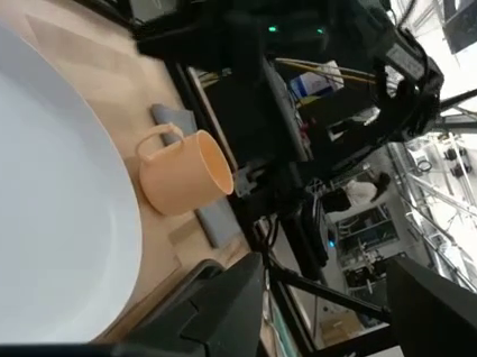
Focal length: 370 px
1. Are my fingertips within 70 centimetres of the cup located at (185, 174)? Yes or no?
Yes
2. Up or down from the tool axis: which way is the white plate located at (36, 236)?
Down
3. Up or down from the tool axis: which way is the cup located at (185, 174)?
Down
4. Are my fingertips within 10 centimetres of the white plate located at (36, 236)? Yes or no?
No
